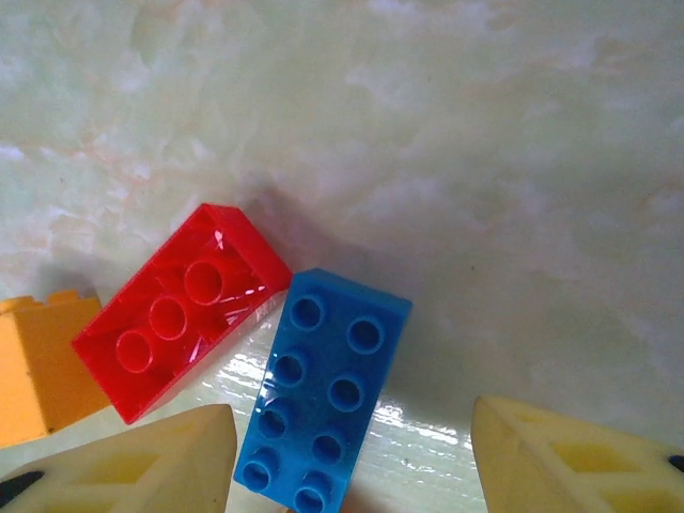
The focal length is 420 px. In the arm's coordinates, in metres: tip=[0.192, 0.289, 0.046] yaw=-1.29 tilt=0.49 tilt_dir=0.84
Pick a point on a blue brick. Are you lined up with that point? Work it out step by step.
Blue brick: at (340, 326)
Where the gripper would land: (365, 401)
Error right in the picture ≈ -0.005 m
Error up in the picture ≈ 0.018 m
Picture right, in the arm's axes = (cos(yaw), sin(yaw)) = (cos(-1.29), sin(-1.29)) = (0.277, -0.961)
Picture up, in the arm's axes = (-sin(yaw), cos(yaw)) = (0.961, 0.277)
Move = error right * picture right + error up * picture up = -0.005 * (0.277, -0.961) + 0.018 * (0.961, 0.277) = (0.016, 0.010) m
Target = tip + move = (0.192, 0.289) + (0.016, 0.010) = (0.208, 0.299) m
Distance to move = sqrt(0.016^2 + 0.010^2) = 0.019 m
Lined up (within 0.02 m)? 0.019 < 0.02, so yes
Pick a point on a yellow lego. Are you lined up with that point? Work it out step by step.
Yellow lego: at (48, 389)
Where the gripper would land: (365, 401)
Error right in the picture ≈ -0.096 m
Error up in the picture ≈ -0.002 m
Picture right, in the arm's axes = (cos(yaw), sin(yaw)) = (cos(-1.29), sin(-1.29)) = (0.277, -0.961)
Picture up, in the arm's axes = (-sin(yaw), cos(yaw)) = (0.961, 0.277)
Move = error right * picture right + error up * picture up = -0.096 * (0.277, -0.961) + (-0.002) * (0.961, 0.277) = (-0.029, 0.092) m
Target = tip + move = (0.192, 0.289) + (-0.029, 0.092) = (0.163, 0.381) m
Distance to move = sqrt((-0.029)^2 + 0.092^2) = 0.096 m
Lined up (within 0.02 m)? 0.096 >= 0.02, so no
